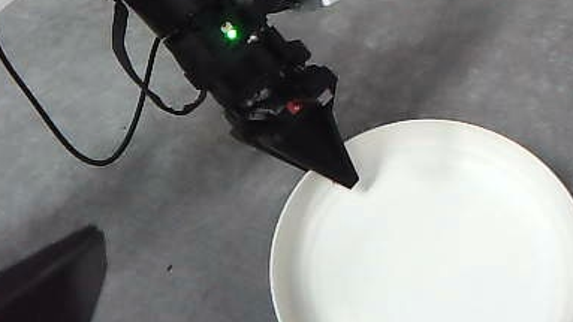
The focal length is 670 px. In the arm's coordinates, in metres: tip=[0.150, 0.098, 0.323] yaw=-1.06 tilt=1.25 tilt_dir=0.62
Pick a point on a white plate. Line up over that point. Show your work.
White plate: at (434, 288)
Where the gripper would land: below the image
Error right in the image ~ -0.031 m
Error up in the image ~ 0.176 m
Image right, in the arm's axes = (cos(yaw), sin(yaw)) = (cos(-1.06), sin(-1.06)) = (0.489, -0.872)
Image up, in the arm's axes = (-sin(yaw), cos(yaw)) = (0.872, 0.489)
Move = error right * image right + error up * image up = -0.031 * (0.489, -0.872) + 0.176 * (0.872, 0.489) = (0.138, 0.113) m
Goal = tip + move = (0.150, 0.098) + (0.138, 0.113) = (0.288, 0.211) m
Distance to move = sqrt(0.138**2 + 0.113**2) = 0.178 m
Lined up to begin with (within 0.02 m)? 0.178 >= 0.02, so no
